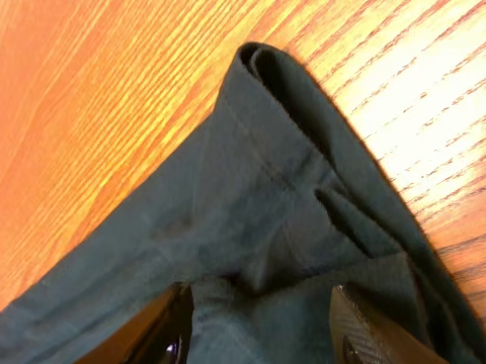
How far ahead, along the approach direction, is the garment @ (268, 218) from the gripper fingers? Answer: ~5.2 centimeters
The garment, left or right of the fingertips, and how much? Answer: right by 0.4 centimeters
